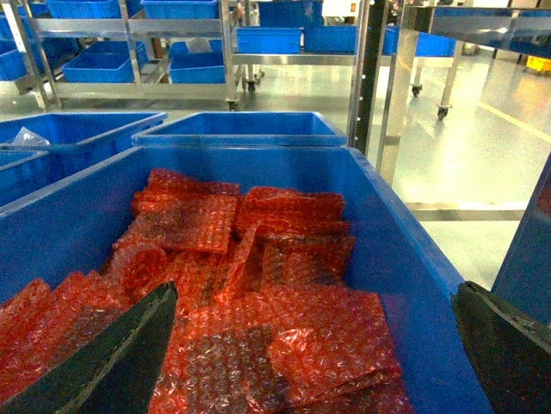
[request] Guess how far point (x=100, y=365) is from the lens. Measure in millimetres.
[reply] About 66mm
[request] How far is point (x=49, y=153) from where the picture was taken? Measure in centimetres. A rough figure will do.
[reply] About 54cm
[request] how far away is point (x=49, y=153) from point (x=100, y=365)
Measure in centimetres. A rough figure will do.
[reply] About 59cm
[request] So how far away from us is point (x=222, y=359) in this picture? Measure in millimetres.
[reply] About 241mm
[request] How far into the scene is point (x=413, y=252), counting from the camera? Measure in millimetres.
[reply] About 238mm
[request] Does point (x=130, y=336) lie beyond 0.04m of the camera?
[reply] Yes
